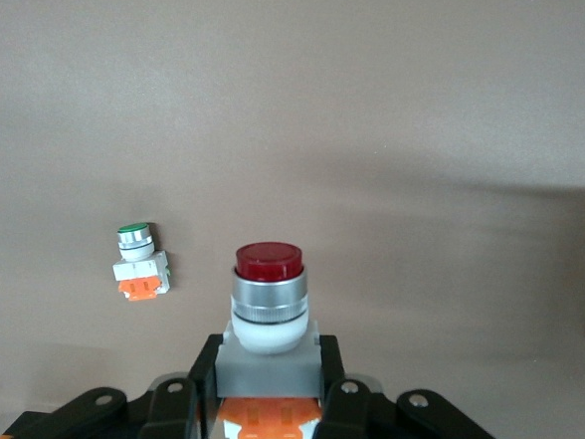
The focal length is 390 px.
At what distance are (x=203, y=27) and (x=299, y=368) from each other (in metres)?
0.28

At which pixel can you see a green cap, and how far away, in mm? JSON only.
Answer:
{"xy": [132, 227], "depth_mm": 333}

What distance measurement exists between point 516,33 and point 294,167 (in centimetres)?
21.4

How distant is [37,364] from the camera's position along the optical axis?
1.228ft

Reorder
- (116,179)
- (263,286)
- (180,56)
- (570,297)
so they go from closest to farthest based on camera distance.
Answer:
(263,286) → (180,56) → (116,179) → (570,297)

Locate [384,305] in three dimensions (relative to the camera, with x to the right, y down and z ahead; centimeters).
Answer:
(8.8, 8.2, 36.7)

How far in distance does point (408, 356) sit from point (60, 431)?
0.34m

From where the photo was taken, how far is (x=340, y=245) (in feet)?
1.16

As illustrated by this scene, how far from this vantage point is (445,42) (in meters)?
0.32

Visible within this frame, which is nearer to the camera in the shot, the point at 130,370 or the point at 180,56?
the point at 180,56

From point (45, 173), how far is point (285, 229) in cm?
21.4

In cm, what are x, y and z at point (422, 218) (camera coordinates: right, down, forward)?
(11.8, -0.1, 34.9)

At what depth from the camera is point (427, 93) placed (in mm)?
325

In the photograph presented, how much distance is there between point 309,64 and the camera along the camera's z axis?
1.046 feet

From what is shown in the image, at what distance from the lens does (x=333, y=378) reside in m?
0.12

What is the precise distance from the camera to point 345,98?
32.5cm

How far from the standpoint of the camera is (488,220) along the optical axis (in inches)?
13.80

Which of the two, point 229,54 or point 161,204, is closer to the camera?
point 229,54
